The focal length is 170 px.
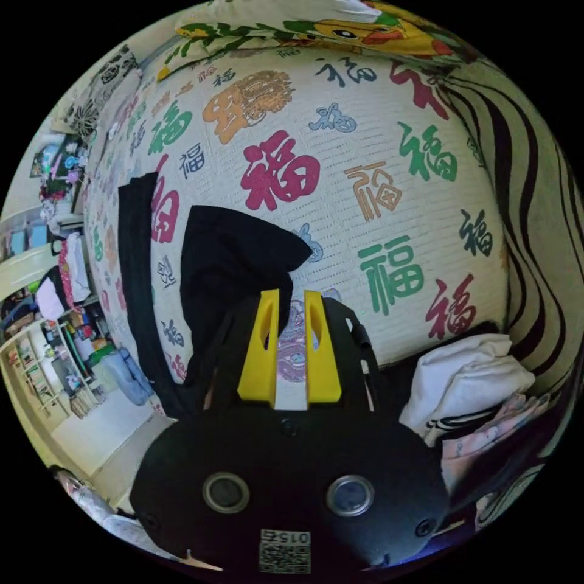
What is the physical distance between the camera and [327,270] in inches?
7.70

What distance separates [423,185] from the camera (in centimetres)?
14.2

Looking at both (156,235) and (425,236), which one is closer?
(425,236)

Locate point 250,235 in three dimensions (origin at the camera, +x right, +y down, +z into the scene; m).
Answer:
(-0.054, -0.075, 0.202)

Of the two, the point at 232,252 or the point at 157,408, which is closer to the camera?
the point at 232,252

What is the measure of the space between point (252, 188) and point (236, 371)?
0.207 metres

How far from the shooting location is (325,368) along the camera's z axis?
0.069 metres

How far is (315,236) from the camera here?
7.41 inches

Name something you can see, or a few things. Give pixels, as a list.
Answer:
- white folded garment (468, 376)

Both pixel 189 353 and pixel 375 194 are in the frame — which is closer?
pixel 375 194

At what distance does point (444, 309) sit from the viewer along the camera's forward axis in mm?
174

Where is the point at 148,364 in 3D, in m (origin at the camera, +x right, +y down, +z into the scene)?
(-0.431, 0.204, 0.375)

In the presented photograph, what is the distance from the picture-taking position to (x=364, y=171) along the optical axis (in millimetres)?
155

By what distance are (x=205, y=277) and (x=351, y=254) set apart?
7.89 inches

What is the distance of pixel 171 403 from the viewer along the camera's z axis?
1.367 feet

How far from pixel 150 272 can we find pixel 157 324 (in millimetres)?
122

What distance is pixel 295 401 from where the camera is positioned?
26.8 cm

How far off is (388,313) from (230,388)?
0.197 m
